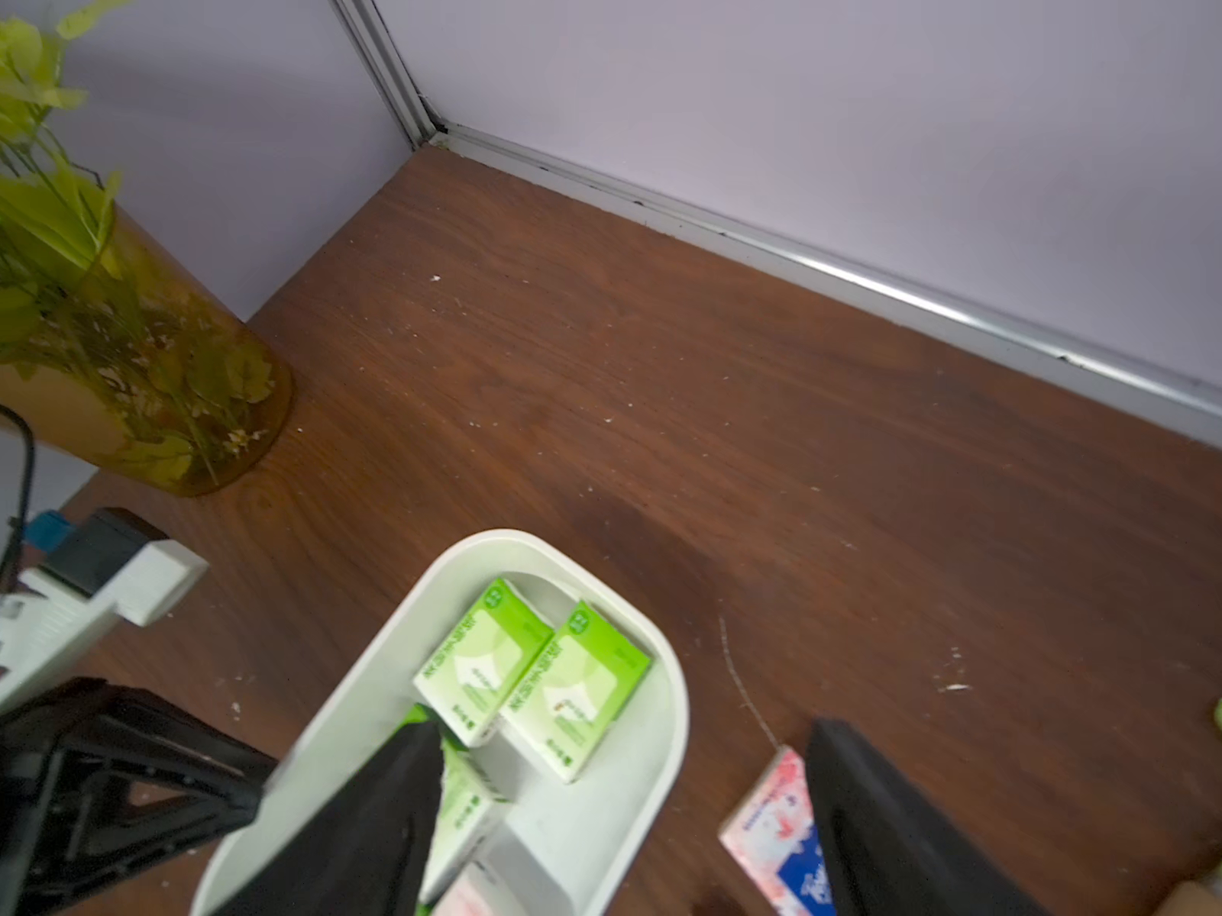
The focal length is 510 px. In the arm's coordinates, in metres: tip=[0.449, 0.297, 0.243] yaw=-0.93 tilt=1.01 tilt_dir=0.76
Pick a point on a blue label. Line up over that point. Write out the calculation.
Blue label: pixel (800, 872)
Where the gripper would land: (668, 775)
Error right in the image: about 0.054 m
Error up in the image: about -0.035 m
Image right, in the arm's axes = (cos(yaw), sin(yaw)) = (cos(-0.93), sin(-0.93)) = (0.598, -0.802)
Image up, in the arm's axes = (-sin(yaw), cos(yaw)) = (0.802, 0.598)
Move = error right * image right + error up * image up = 0.054 * (0.598, -0.802) + (-0.035) * (0.802, 0.598) = (0.004, -0.064) m
New position = tip + move = (0.449, 0.297) + (0.004, -0.064) = (0.453, 0.233) m
Distance to move = sqrt(0.004^2 + (-0.064)^2) = 0.064 m
Already lined up (within 0.02 m)? 0.064 >= 0.02, so no
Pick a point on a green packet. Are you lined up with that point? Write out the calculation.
Green packet: pixel (576, 688)
Where the gripper would land: (668, 775)
Error right in the image: about -0.049 m
Error up in the image: about 0.038 m
Image right, in the arm's axes = (cos(yaw), sin(yaw)) = (cos(-0.93), sin(-0.93)) = (0.598, -0.802)
Image up, in the arm's axes = (-sin(yaw), cos(yaw)) = (0.802, 0.598)
Move = error right * image right + error up * image up = -0.049 * (0.598, -0.802) + 0.038 * (0.802, 0.598) = (0.001, 0.062) m
New position = tip + move = (0.449, 0.297) + (0.001, 0.062) = (0.450, 0.359) m
Distance to move = sqrt(0.001^2 + 0.062^2) = 0.062 m
Lined up (within 0.02 m)? 0.062 >= 0.02, so no
